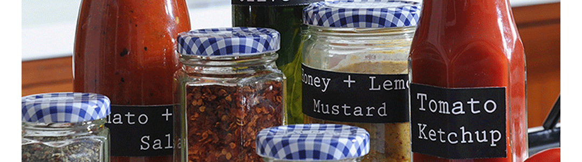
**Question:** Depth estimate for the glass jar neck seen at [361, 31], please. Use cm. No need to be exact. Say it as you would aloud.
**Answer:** sixty-nine centimetres

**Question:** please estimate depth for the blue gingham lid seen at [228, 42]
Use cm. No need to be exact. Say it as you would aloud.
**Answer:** sixty-five centimetres

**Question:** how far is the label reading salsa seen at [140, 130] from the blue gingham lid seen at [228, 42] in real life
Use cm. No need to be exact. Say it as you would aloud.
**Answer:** ten centimetres

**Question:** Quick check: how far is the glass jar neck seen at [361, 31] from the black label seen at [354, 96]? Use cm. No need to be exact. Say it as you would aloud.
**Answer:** four centimetres

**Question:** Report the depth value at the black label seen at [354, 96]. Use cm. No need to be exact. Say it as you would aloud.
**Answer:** sixty-nine centimetres

